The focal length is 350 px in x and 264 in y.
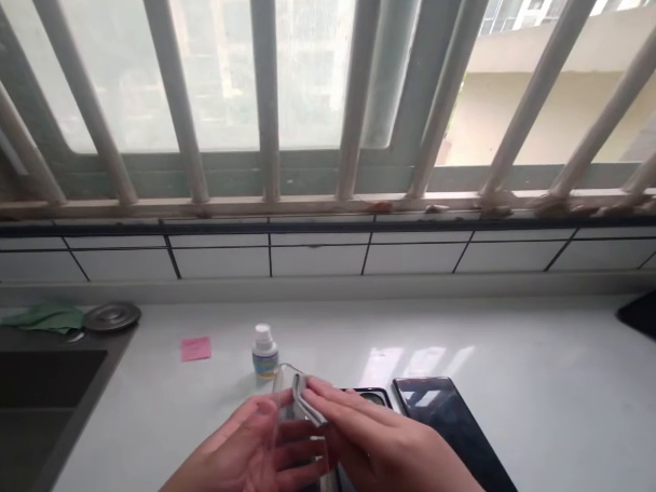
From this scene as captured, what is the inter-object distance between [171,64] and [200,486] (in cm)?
50.6

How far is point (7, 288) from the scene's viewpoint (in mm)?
505

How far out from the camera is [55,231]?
1.479 feet

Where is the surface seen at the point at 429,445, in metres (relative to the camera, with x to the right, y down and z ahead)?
(0.073, 0.192, 0.237)

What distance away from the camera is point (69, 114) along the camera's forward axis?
15.006 ft

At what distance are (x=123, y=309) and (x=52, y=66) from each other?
4.877 metres

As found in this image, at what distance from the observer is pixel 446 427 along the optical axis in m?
0.367

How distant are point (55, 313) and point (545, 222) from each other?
2.442ft

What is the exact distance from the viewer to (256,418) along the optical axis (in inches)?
9.29

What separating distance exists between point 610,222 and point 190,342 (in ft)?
2.098

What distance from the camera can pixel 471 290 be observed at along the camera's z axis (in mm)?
605

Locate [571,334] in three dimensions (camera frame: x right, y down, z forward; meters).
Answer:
(0.358, 0.181, 0.557)

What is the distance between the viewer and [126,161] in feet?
1.441

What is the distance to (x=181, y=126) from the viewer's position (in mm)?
417

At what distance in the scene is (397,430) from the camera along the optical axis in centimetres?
24.3

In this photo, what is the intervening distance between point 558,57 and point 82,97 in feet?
1.661

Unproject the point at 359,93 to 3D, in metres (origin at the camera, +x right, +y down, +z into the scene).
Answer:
(0.029, -0.219, 0.429)
